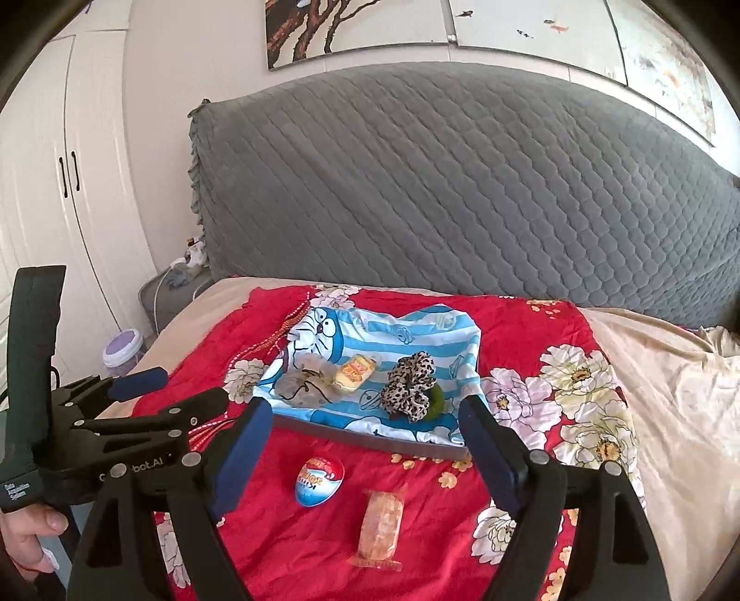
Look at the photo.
How wide is the leopard-print scrunchie located at (410, 378), for grasping purposes?
Answer:
5.8cm
How far does the camera sit from the leopard-print scrunchie located at (410, 378)?
Answer:
37.3cm
